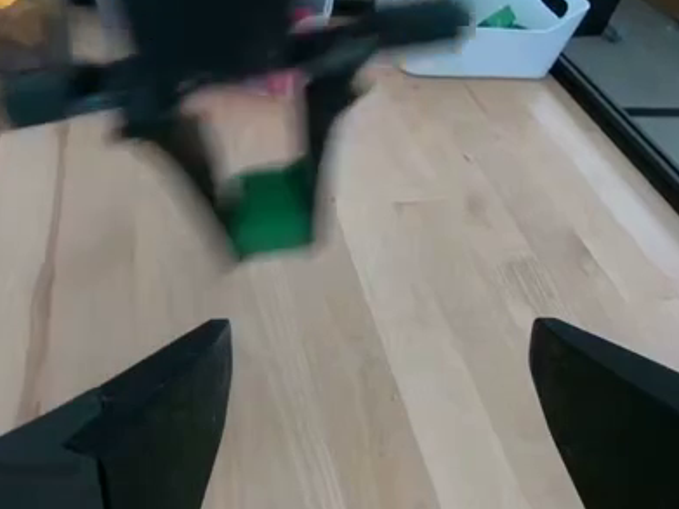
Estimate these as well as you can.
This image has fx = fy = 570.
Q1. how far left or right do the fingers have to go to be in line with the green block seen at (271, 218)
A1. 3.3 cm left

Q2. How far past the fingertips, in the pointing direction, is the green block seen at (271, 218)?
A2. About 12.8 cm

